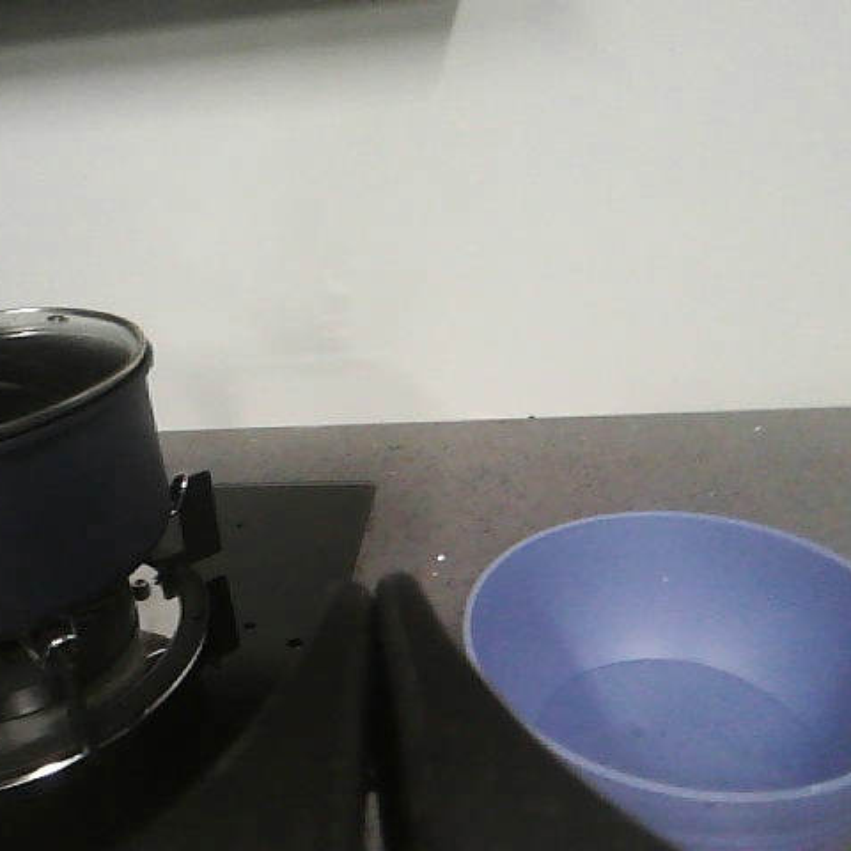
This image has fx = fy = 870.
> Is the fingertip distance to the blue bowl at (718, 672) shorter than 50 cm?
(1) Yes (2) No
(1) Yes
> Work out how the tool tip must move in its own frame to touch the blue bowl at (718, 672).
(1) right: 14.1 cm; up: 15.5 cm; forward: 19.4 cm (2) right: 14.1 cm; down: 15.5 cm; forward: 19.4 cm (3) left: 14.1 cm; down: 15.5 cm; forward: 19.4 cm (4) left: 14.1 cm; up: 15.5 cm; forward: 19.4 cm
(2) right: 14.1 cm; down: 15.5 cm; forward: 19.4 cm
